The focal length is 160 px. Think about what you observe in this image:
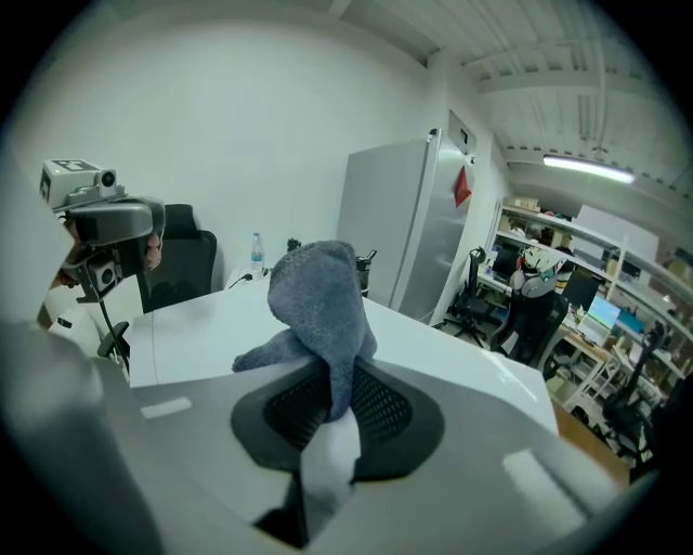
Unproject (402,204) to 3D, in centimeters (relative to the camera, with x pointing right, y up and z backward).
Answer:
(22.4, 28.2, -60.0)

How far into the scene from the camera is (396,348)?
17.4 centimetres

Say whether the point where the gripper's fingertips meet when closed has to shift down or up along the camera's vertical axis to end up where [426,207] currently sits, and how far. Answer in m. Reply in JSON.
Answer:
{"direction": "up", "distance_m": 0.292}

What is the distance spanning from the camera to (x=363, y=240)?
31.72 inches

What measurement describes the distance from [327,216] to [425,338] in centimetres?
97.0

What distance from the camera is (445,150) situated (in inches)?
18.05

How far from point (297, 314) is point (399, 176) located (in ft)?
2.309

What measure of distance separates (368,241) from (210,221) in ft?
2.882

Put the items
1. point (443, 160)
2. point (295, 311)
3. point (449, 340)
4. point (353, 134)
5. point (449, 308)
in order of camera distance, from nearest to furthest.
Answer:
1. point (295, 311)
2. point (449, 340)
3. point (443, 160)
4. point (353, 134)
5. point (449, 308)

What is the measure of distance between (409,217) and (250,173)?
84.8 cm

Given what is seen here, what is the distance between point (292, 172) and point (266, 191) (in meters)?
0.182

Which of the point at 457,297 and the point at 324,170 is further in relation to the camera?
the point at 457,297

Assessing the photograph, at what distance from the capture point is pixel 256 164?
2.380 feet

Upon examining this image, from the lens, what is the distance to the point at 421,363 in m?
0.154

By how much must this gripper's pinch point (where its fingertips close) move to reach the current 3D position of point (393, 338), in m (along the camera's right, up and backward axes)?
(0.066, -0.025, -0.084)

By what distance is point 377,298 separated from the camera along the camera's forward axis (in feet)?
2.491

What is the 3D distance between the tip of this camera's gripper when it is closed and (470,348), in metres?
0.191

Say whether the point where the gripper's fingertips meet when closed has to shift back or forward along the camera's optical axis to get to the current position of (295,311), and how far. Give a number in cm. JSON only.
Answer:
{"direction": "back", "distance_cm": 2.0}

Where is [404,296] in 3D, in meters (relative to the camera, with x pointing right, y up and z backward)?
(0.239, -0.086, -0.640)

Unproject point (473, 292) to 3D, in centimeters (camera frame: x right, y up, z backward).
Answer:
(141.8, -18.7, -153.7)

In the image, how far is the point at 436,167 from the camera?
0.465 metres

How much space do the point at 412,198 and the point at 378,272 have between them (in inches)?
13.62

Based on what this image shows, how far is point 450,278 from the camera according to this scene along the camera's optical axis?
1.586 metres

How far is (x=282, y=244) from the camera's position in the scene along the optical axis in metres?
0.969

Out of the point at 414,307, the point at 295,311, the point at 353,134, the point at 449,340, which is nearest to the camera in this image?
the point at 295,311

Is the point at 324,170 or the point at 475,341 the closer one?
the point at 324,170

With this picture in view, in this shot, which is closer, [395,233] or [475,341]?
[395,233]
